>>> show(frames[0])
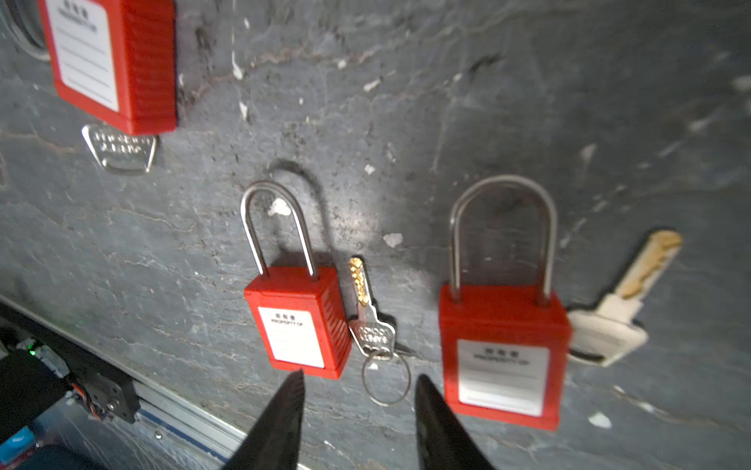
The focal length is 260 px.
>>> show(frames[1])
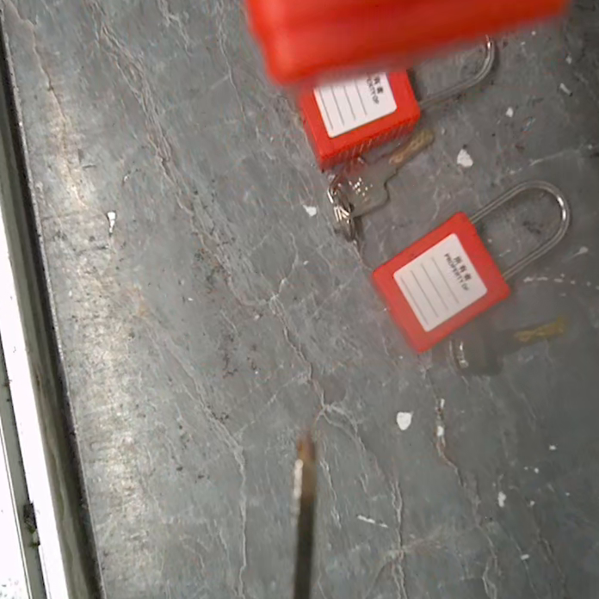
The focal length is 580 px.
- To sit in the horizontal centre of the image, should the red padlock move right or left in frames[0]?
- Left
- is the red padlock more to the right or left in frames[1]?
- Right
